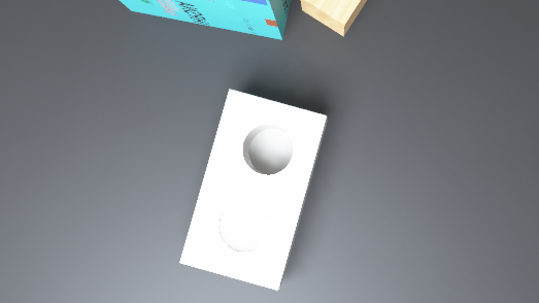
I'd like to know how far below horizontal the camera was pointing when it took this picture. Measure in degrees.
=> 84 degrees
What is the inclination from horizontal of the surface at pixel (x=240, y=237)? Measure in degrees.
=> 0 degrees
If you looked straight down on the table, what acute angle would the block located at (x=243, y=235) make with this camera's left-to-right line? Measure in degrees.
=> 74 degrees
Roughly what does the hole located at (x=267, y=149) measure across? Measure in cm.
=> 3.2 centimetres
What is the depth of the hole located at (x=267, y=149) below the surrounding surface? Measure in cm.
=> 3.4 centimetres
